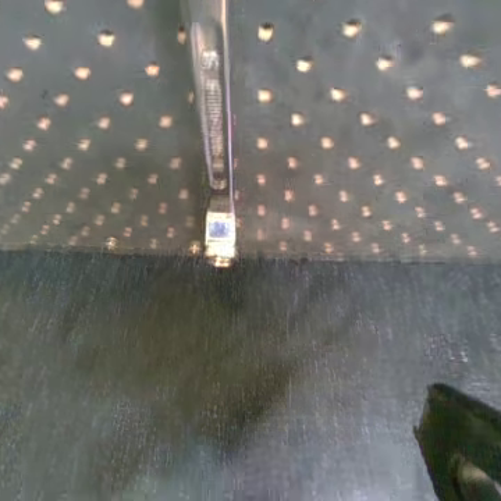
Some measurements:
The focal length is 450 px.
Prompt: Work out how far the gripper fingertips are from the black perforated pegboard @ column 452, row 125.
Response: That's about 5.8 inches.

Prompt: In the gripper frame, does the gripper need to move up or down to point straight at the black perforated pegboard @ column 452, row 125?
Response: It's up.

